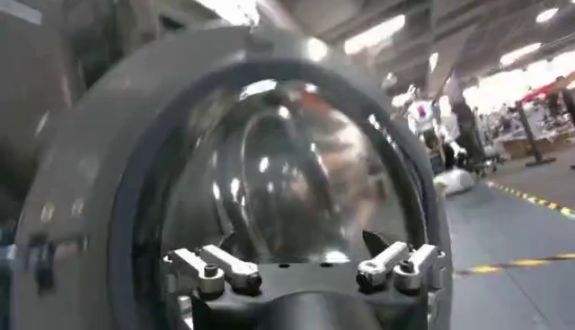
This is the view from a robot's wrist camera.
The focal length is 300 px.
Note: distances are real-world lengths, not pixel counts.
Q1. Determine the distance from the spot at (69, 47) to the spot at (66, 41). Use a full sentence.
A1. Taking depth into account, the spot at (69, 47) and the spot at (66, 41) are 0.7 cm apart.

Q2. Please tell me the depth of the spot at (75, 63) as seen from the camera. Use a full sentence.
A2. The distance from the camera to the spot at (75, 63) is 37.1 cm.

Q3. Along the viewing direction, how far away is the spot at (25, 26)? Use a full sentence.
A3. Seen from the camera, the spot at (25, 26) lies at a depth of 33.1 cm.

Q4. Which has the lower depth value, the spot at (88, 39) or the spot at (22, 64)? Use a full sentence.
A4. In the comparison between the spot at (88, 39) and the spot at (22, 64), the closer to the camera is the spot at (22, 64).

Q5. How far is it from the spot at (25, 26) over to the spot at (75, 63)? Use a full sentence.
A5. The segment joining the spot at (25, 26) and the spot at (75, 63) has a length of 5.5 cm.

Q6. Depth of the spot at (69, 47) from the viewer? Use a full sentence.
A6. The spot at (69, 47) is at a depth of 37.0 cm.

Q7. What's the camera depth reading for the spot at (57, 55)? Use a full sentence.
A7. Along the camera's viewing axis, the spot at (57, 55) is 35.2 cm out.

